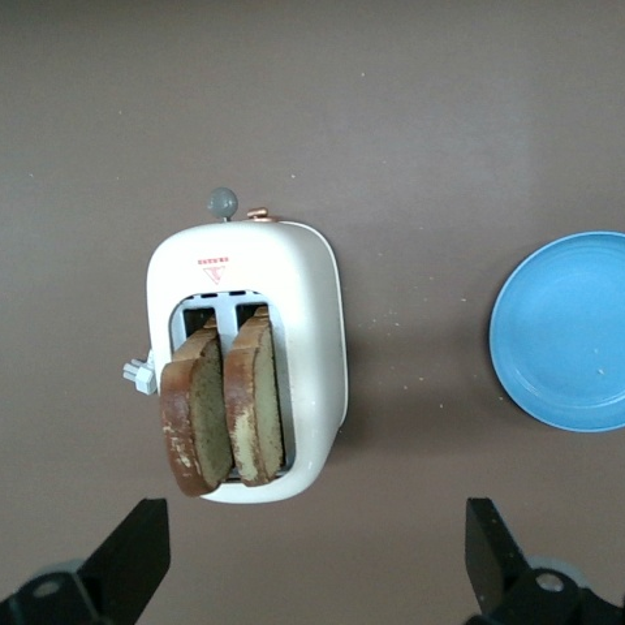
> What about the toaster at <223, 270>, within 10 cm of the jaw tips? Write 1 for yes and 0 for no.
0
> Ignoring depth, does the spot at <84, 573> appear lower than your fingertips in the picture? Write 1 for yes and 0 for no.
1
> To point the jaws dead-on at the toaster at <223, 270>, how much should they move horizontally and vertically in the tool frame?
84 mm to the left, 79 mm up
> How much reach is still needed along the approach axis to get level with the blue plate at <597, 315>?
343 mm
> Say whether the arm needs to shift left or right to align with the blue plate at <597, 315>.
right
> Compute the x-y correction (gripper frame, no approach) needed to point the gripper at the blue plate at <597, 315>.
256 mm to the right, 35 mm up
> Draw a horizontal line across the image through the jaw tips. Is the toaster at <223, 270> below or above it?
above
